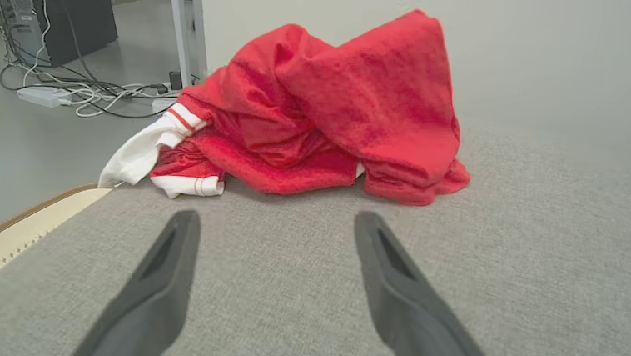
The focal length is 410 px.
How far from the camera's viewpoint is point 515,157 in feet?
1.26

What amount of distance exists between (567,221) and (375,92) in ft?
0.54

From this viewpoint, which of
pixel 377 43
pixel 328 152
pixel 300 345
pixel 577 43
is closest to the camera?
pixel 300 345

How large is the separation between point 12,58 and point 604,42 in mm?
2656

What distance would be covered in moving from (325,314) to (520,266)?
0.13 m

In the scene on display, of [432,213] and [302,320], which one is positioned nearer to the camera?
[302,320]

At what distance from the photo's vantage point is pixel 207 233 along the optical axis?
28.4 cm

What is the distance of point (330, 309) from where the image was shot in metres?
0.23

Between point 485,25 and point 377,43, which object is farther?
point 485,25

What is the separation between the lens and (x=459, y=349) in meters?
0.07

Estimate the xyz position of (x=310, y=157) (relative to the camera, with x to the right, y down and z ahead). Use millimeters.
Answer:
(-4, -16, 323)

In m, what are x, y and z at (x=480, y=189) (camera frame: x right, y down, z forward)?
(0.130, 0.009, 0.328)

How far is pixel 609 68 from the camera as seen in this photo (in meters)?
0.66

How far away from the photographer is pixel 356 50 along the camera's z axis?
27.1cm

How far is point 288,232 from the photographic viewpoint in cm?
28.3

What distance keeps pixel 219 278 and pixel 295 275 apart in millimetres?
47

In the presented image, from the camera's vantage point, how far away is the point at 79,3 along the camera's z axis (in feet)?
6.38

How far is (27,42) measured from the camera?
1.88 m

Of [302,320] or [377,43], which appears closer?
[302,320]

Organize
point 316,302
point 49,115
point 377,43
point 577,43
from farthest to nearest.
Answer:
point 49,115
point 577,43
point 377,43
point 316,302

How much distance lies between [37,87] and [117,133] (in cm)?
73.2

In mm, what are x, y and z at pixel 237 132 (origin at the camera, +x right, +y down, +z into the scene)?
(-61, -36, 316)

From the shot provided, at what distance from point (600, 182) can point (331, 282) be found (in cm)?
25.7
